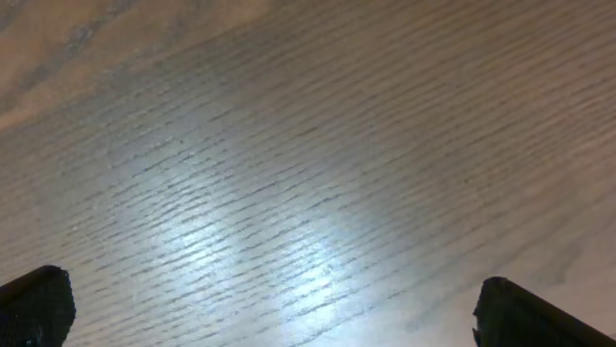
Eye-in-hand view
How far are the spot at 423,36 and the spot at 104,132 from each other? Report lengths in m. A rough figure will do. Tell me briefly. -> Straight-line distance, the spot at 423,36 to the spot at 104,132: 0.14 m.
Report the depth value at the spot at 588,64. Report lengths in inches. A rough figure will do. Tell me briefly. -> The camera is separated from the spot at 588,64 by 7 in.
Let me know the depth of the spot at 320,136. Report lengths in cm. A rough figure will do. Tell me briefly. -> The spot at 320,136 is at a depth of 19 cm.
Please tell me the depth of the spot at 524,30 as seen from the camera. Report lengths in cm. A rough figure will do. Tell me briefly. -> The distance from the camera to the spot at 524,30 is 18 cm.
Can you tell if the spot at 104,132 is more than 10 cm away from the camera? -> yep
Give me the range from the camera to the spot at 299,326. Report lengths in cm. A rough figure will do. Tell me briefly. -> The spot at 299,326 appears at a camera distance of 24 cm.
